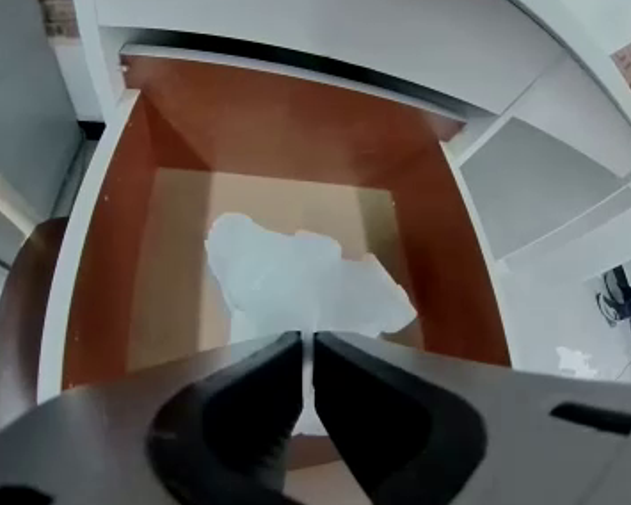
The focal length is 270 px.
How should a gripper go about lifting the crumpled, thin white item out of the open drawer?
Pinch a raised fold of it gently and lift straight up, clear of the drawer's sides.
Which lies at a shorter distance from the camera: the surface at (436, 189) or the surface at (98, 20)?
the surface at (98, 20)
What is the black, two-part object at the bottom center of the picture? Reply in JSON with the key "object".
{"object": "gripper"}
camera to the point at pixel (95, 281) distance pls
about 133 mm
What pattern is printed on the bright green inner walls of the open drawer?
The drawer's inner walls are not green but a plain reddish-brown.
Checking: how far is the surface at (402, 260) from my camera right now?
about 294 mm
